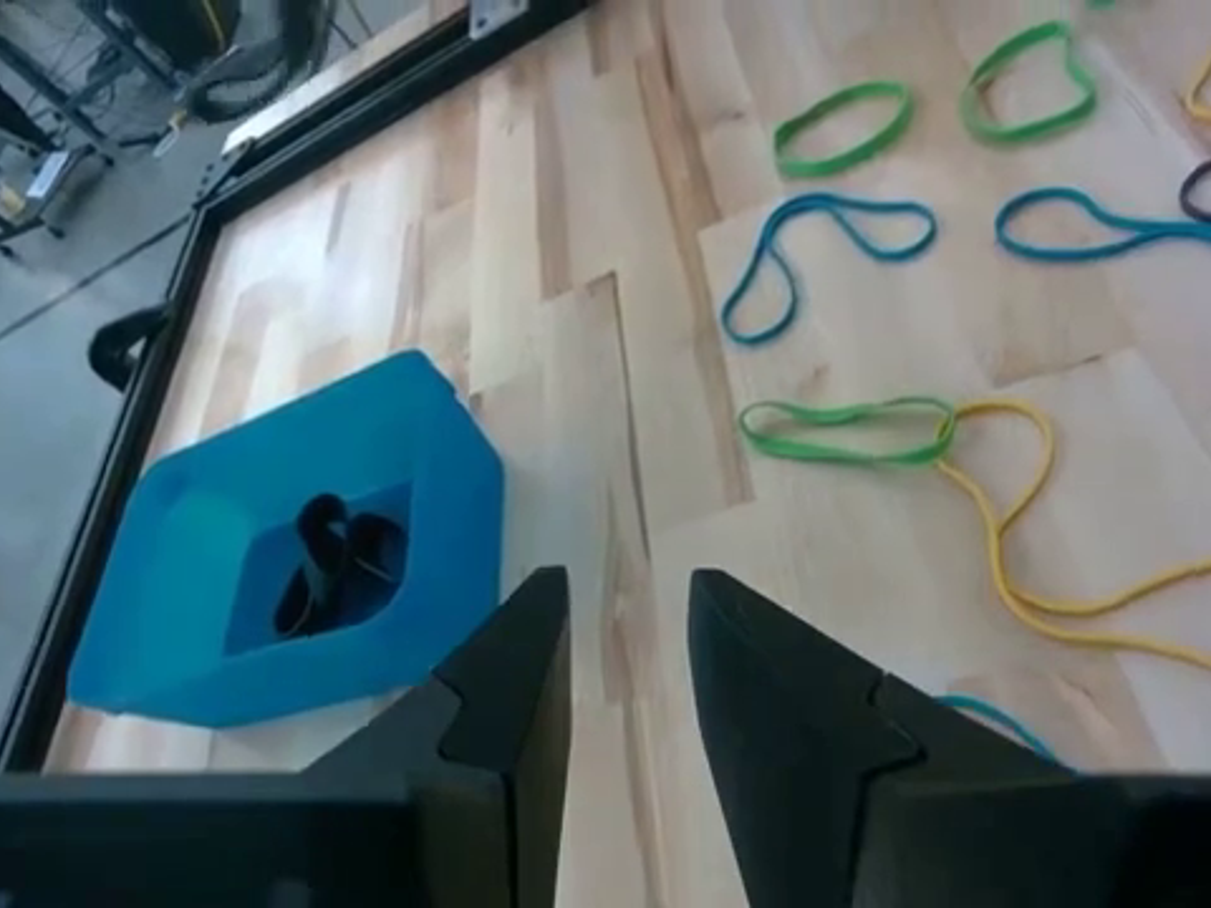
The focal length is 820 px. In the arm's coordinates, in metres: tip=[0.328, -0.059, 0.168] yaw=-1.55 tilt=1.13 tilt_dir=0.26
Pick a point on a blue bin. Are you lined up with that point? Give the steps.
Blue bin: at (210, 641)
Where the gripper would land if lowered vertically: (868, 889)
Offset right in the picture: about -0.287 m
Offset up in the picture: about 0.144 m
Picture right, in the arm's axes = (cos(yaw), sin(yaw)) = (cos(-1.55), sin(-1.55)) = (0.021, -1.000)
Picture up, in the arm's axes = (-sin(yaw), cos(yaw)) = (1.000, 0.021)
Move = offset right * picture right + offset up * picture up = -0.287 * (0.021, -1.000) + 0.144 * (1.000, 0.021) = (0.138, 0.290) m
Target = tip + move = (0.328, -0.059) + (0.138, 0.290) = (0.466, 0.231) m
Length of the move = sqrt(0.138^2 + 0.290^2) = 0.321 m
Lined up (within 0.02 m)? 0.321 >= 0.02, so no
